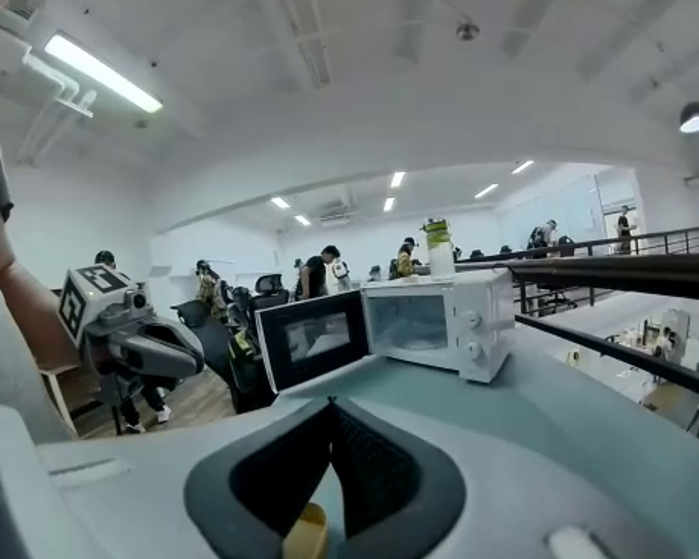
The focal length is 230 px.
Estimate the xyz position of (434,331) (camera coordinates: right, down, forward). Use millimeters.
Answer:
(302, 181, 781)

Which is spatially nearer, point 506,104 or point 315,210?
point 506,104

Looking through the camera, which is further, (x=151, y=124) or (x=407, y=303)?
(x=151, y=124)

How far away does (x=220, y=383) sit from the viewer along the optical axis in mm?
2517

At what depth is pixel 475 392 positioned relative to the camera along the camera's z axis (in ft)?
1.564

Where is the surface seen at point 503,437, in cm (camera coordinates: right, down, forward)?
(27.7, 27.6, 31.9)

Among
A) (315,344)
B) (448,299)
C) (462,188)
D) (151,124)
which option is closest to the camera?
(448,299)

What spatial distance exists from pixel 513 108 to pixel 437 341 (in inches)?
133.44

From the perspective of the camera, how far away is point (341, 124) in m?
2.438

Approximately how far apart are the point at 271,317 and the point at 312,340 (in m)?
0.156

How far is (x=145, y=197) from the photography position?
2.657 meters

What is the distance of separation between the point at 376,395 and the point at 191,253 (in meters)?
4.160

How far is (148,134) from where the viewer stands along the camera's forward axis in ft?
6.739

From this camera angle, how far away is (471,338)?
0.510 metres

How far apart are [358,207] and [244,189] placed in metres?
2.865

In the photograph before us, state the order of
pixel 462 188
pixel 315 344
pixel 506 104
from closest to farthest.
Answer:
pixel 315 344 → pixel 506 104 → pixel 462 188

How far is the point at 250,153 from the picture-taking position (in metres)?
2.545

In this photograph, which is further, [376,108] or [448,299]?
[376,108]

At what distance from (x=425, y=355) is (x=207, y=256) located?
171.44 inches

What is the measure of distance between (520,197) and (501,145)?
3460mm

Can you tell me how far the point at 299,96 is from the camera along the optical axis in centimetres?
241.0

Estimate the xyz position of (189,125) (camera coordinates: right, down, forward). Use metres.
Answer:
(-1.940, -1.936, 2.175)

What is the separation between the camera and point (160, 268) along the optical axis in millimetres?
2854
